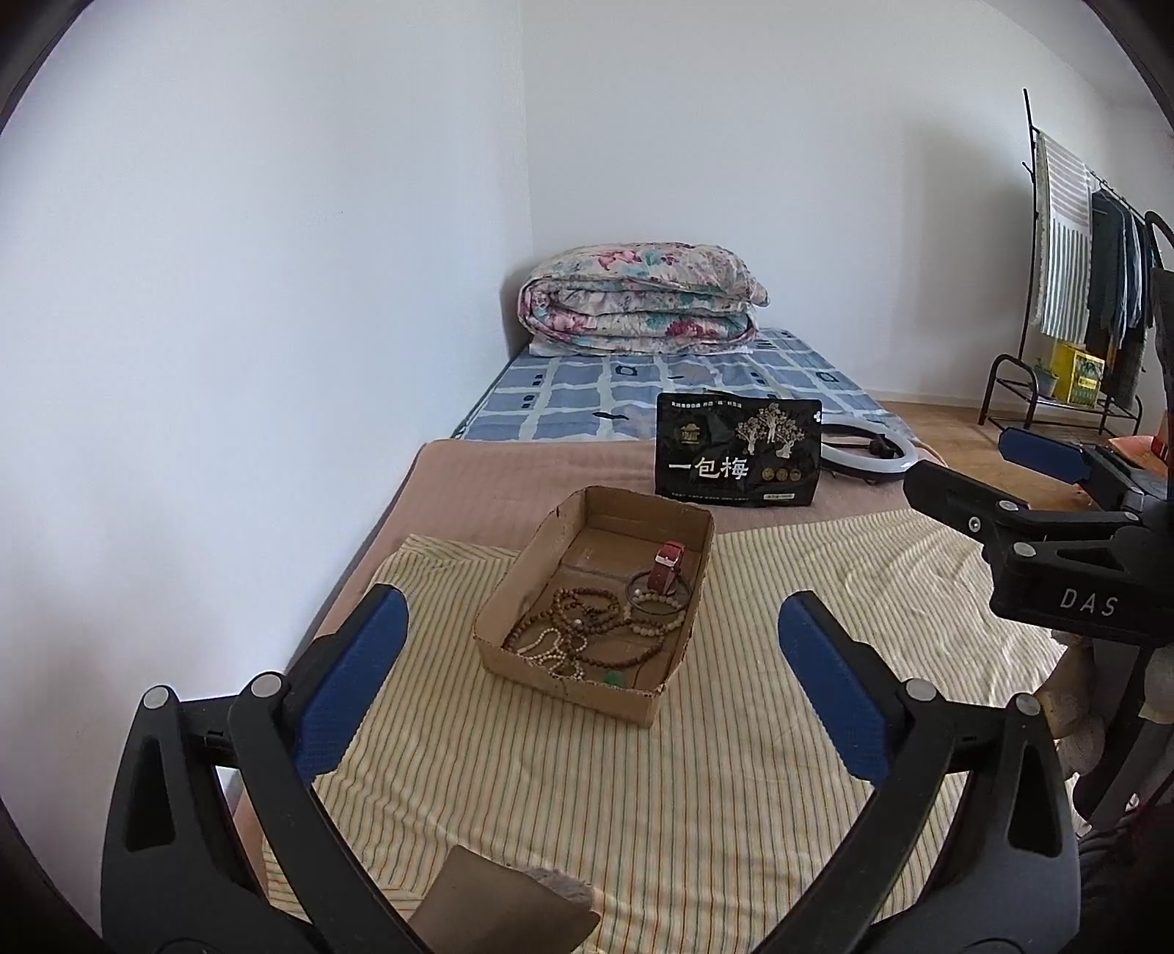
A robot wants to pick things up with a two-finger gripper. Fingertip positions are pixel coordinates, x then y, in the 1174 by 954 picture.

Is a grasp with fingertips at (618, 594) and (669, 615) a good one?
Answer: No

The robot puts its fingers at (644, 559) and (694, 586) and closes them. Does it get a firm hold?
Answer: Yes

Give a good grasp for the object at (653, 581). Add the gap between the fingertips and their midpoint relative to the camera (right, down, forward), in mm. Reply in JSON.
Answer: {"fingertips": [[642, 566], [690, 586]], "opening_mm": 56, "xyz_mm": [80, 117, 453]}

